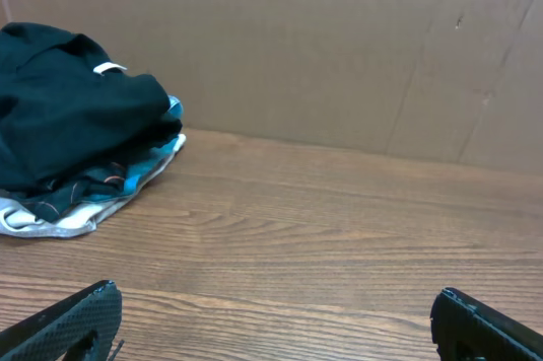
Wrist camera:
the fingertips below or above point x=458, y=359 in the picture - above
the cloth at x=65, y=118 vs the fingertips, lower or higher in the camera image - higher
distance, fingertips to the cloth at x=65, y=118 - 30.6 centimeters
